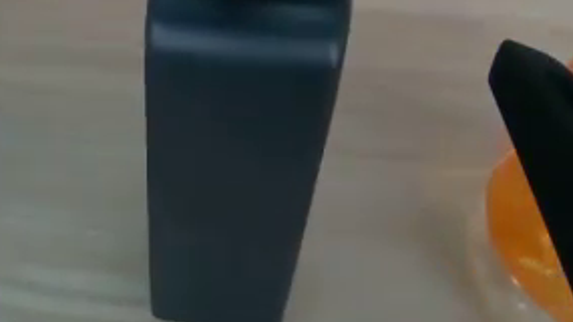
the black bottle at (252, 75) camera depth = 10.7 cm
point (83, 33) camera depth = 25.9 cm
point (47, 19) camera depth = 26.3 cm
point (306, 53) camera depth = 10.5 cm
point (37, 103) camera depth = 22.9 cm
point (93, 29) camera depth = 26.2 cm
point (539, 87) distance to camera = 11.5 cm
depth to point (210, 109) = 11.3 cm
